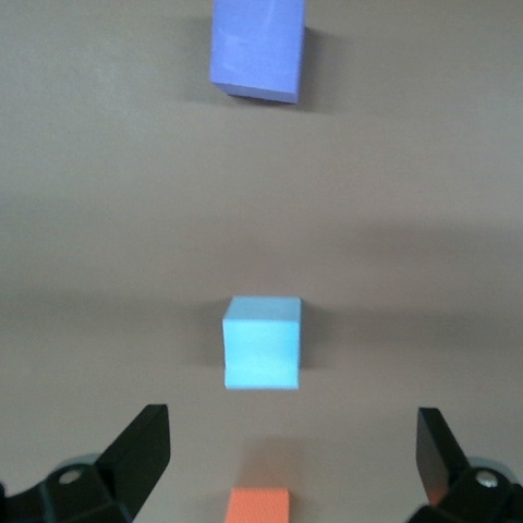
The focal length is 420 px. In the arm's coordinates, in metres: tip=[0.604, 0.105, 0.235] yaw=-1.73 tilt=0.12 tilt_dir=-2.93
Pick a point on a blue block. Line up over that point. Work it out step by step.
Blue block: pixel (255, 33)
Going straight down, the gripper lands at: (300, 271)
Gap right in the picture ~ -0.027 m
Gap up in the picture ~ 0.184 m
Picture right, in the arm's axes = (cos(yaw), sin(yaw)) = (cos(-1.73), sin(-1.73)) = (-0.159, -0.987)
Picture up, in the arm's axes = (-sin(yaw), cos(yaw)) = (0.987, -0.159)
Move = gap right * picture right + gap up * picture up = -0.027 * (-0.159, -0.987) + 0.184 * (0.987, -0.159) = (0.186, -0.003) m
Goal = tip + move = (0.604, 0.105) + (0.186, -0.003) = (0.790, 0.102) m
Length of the move = sqrt(0.186**2 + (-0.003)**2) = 0.186 m
Lined up before moving (within 0.02 m)? 0.186 >= 0.02, so no
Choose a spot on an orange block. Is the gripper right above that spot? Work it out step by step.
Orange block: pixel (251, 506)
Going straight down, the gripper lands at: (300, 271)
Gap right in the picture ~ -0.055 m
Gap up in the picture ~ -0.243 m
Picture right, in the arm's axes = (cos(yaw), sin(yaw)) = (cos(-1.73), sin(-1.73)) = (-0.159, -0.987)
Picture up, in the arm's axes = (-sin(yaw), cos(yaw)) = (0.987, -0.159)
Move = gap right * picture right + gap up * picture up = -0.055 * (-0.159, -0.987) + (-0.243) * (0.987, -0.159) = (-0.231, 0.093) m
Goal = tip + move = (0.604, 0.105) + (-0.231, 0.093) = (0.373, 0.198) m
Length of the move = sqrt((-0.231)**2 + 0.093**2) = 0.249 m
Lined up (within 0.02 m)? 0.249 >= 0.02, so no
